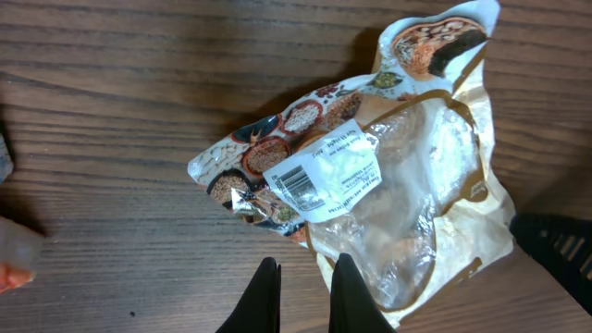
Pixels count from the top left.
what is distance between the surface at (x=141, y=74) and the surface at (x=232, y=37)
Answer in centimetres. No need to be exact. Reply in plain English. From the surface at (x=141, y=74) to the surface at (x=232, y=37) it is 4cm.
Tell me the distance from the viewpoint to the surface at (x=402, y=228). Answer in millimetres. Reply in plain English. The camera sees the surface at (x=402, y=228) at a depth of 166mm.
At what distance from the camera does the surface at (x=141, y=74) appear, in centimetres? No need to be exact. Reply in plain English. The distance between the lens and the surface at (x=141, y=74) is 13cm.
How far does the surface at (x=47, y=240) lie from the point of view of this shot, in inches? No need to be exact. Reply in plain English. From the lens, the surface at (x=47, y=240) is about 6in away.
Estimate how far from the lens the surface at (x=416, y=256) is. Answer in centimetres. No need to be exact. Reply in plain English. The z-distance from the camera to the surface at (x=416, y=256) is 17cm.
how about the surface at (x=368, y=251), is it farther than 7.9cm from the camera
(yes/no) Yes
